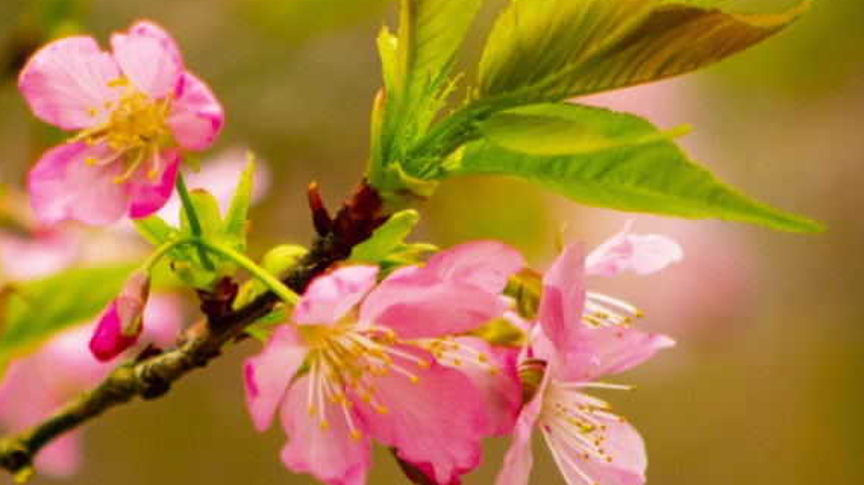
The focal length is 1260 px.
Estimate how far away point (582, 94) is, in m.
0.171
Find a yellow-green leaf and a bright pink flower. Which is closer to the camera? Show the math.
Yellow-green leaf: at (625, 172), depth ≈ 16.9 cm
Bright pink flower: at (575, 369), depth ≈ 19.1 cm
Compare the depths: 16.9 < 19.1
Closer to the camera: yellow-green leaf
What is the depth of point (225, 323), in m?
0.179
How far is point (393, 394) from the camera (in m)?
0.187
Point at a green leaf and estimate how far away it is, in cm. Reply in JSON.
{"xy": [634, 17], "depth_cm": 16.4}
